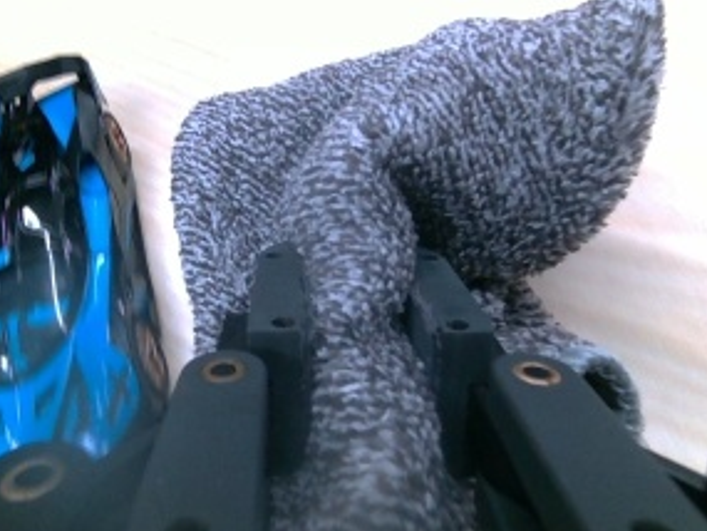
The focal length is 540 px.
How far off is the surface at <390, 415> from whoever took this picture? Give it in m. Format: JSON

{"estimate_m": 0.069}

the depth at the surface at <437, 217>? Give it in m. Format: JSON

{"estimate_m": 0.092}

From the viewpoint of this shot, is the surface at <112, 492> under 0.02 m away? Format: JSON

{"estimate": false}

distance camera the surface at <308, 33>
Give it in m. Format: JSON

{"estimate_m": 0.221}

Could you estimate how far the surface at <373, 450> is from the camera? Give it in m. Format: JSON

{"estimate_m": 0.066}

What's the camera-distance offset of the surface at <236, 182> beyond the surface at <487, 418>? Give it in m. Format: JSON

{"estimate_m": 0.030}

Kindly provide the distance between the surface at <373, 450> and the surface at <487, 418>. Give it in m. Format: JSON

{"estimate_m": 0.015}

